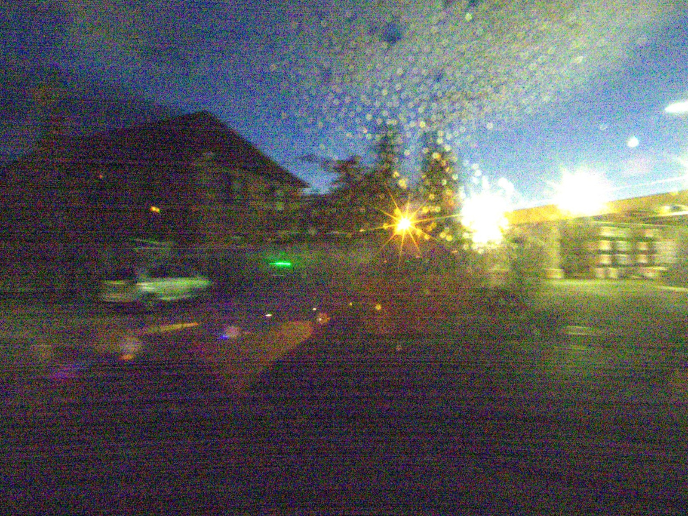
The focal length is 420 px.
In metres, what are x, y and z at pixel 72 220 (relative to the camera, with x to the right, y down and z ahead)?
(-15.55, -2.05, 25.13)

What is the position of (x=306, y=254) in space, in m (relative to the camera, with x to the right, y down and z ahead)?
(-1.41, -0.11, 16.33)

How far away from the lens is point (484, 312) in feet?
38.0

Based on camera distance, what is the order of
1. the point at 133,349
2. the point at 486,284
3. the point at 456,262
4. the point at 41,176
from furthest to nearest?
the point at 41,176
the point at 486,284
the point at 456,262
the point at 133,349

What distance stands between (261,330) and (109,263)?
42.0 feet

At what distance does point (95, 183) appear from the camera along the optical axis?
79.6 ft

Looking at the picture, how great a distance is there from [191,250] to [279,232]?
8.49 meters

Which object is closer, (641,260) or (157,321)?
(157,321)

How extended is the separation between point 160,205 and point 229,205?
3.42 meters

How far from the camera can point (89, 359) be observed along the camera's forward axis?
7670mm

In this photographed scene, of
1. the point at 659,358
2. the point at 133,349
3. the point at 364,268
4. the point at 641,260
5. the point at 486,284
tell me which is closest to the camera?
the point at 659,358

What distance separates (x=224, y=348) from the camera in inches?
321

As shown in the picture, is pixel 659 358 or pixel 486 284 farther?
pixel 486 284

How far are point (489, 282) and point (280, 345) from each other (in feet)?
26.8

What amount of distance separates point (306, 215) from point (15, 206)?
18.2 m

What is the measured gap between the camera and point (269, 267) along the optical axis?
63.9 ft

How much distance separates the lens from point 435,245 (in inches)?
422

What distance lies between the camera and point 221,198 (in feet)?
74.6

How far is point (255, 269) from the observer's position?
1817 cm

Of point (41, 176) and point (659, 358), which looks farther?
point (41, 176)

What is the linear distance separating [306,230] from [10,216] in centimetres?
1894

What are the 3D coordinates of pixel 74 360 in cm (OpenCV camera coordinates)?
(-469, 173, 757)

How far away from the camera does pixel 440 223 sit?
10660 millimetres
